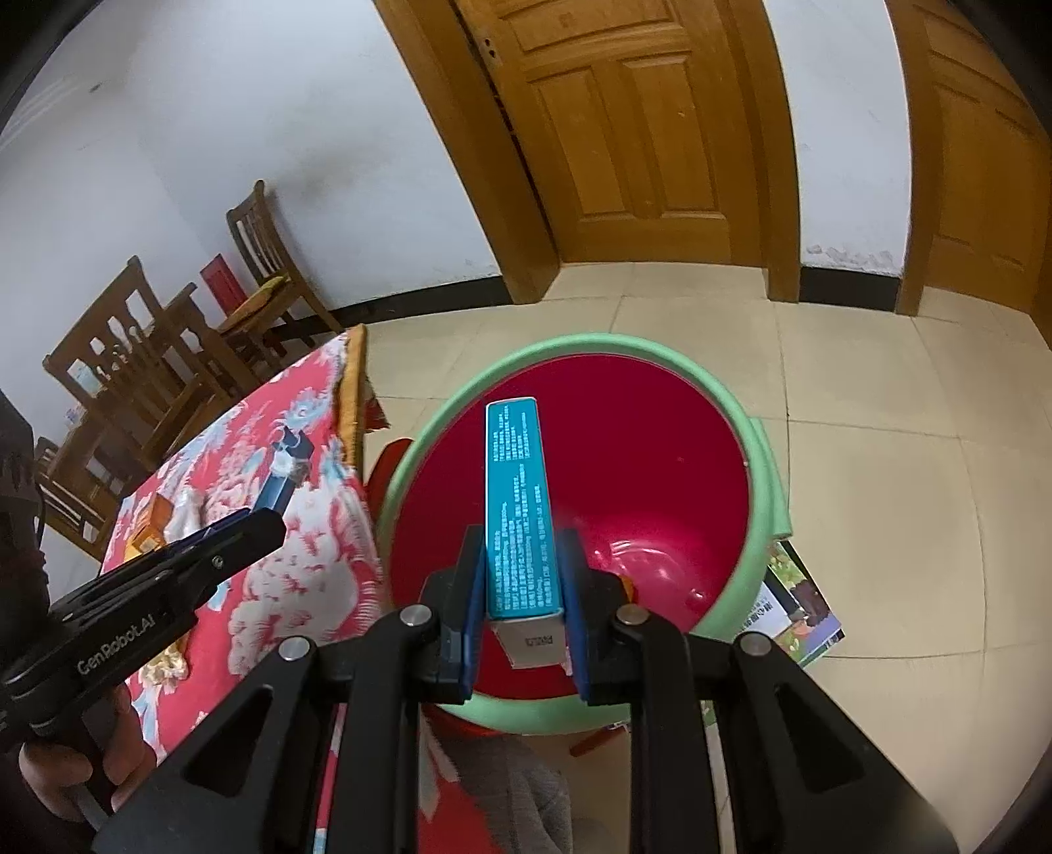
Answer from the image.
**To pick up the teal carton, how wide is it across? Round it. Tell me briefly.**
2 cm

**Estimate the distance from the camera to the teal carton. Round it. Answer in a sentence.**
It's about 10 cm away.

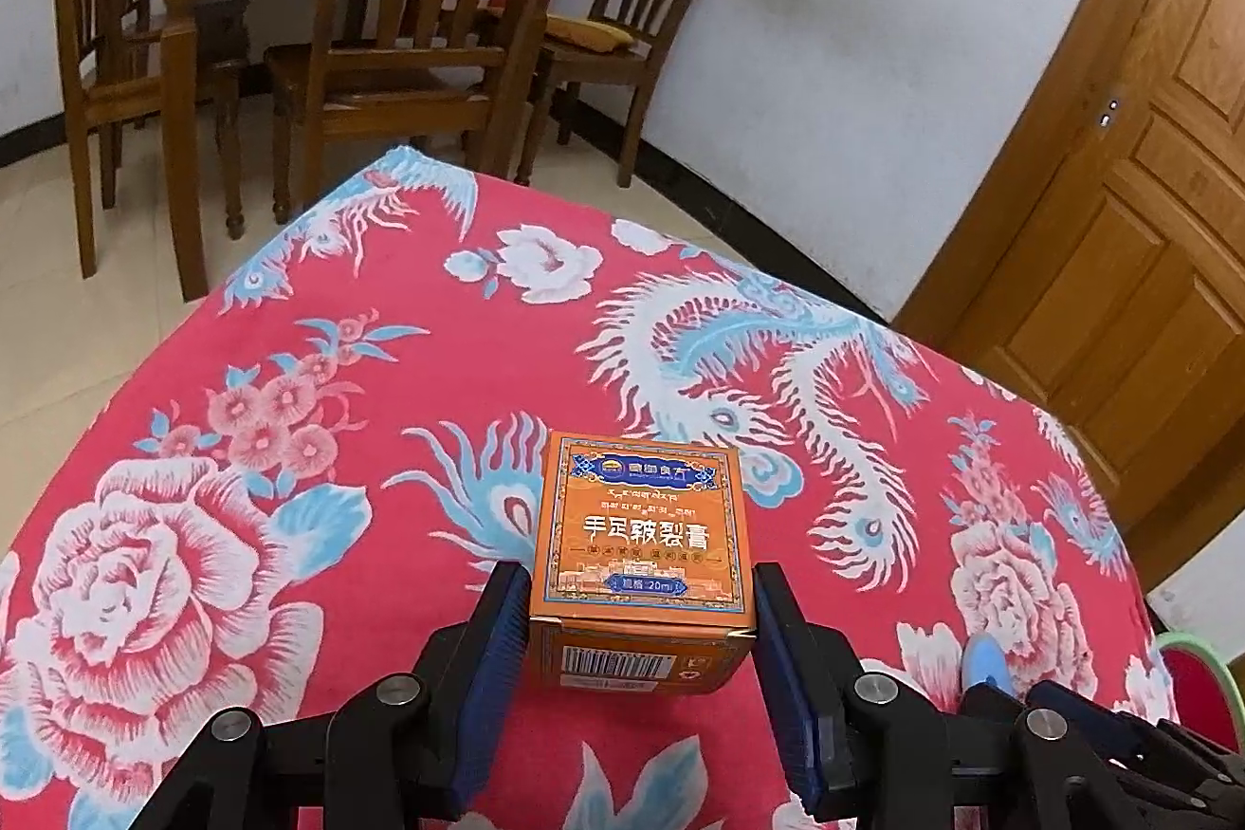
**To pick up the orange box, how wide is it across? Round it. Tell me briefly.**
4 cm

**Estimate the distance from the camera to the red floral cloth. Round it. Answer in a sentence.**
It's about 17 cm away.

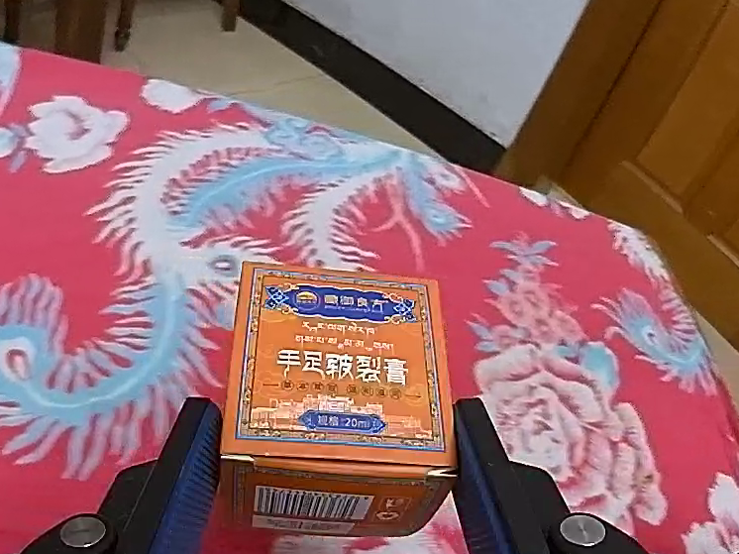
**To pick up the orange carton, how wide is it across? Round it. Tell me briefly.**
4 cm

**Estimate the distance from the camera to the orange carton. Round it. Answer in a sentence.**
It's about 11 cm away.

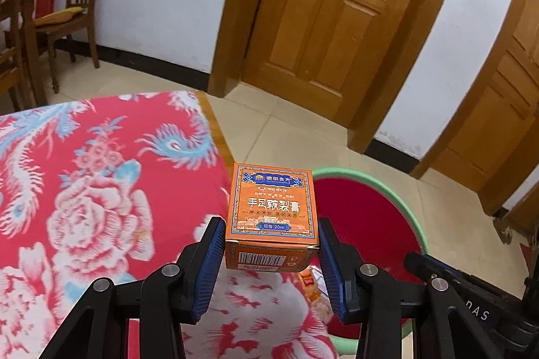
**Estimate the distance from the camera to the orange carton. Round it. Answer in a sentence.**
It's about 11 cm away.

